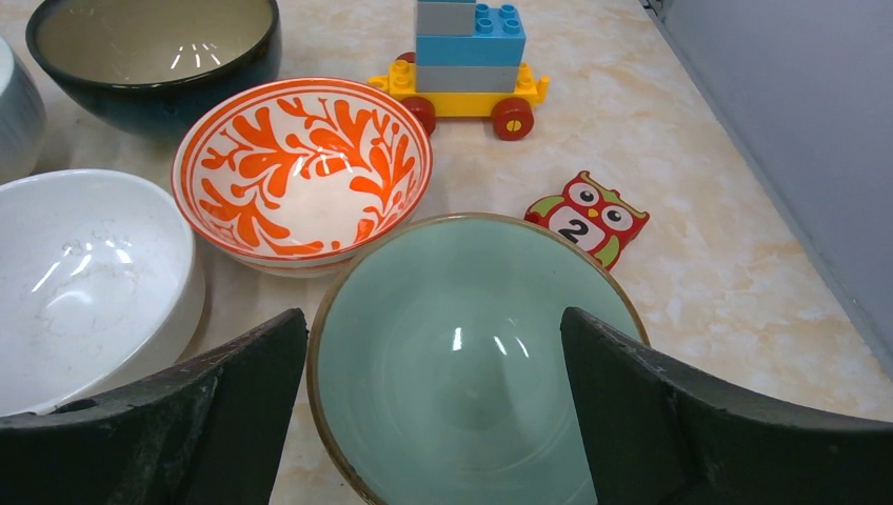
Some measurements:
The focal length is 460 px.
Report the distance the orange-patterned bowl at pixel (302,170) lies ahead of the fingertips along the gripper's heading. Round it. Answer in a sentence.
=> To be level with the orange-patterned bowl at pixel (302,170), the gripper must still advance 12 cm.
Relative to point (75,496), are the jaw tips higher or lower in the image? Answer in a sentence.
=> The jaw tips are higher in the image.
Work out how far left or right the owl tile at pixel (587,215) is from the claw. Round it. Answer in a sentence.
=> To be in line with the owl tile at pixel (587,215), the fingertips should slide 8 cm right.
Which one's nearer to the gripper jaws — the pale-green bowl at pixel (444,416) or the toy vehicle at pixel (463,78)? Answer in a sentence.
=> Of the toy vehicle at pixel (463,78) and the pale-green bowl at pixel (444,416), the fingertips are closer to the pale-green bowl.
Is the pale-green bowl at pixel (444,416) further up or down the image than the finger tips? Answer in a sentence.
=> In the image, the pale-green bowl at pixel (444,416) appears further down.
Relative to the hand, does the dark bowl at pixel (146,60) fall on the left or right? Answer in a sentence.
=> The dark bowl at pixel (146,60) lies to the gripper's left.
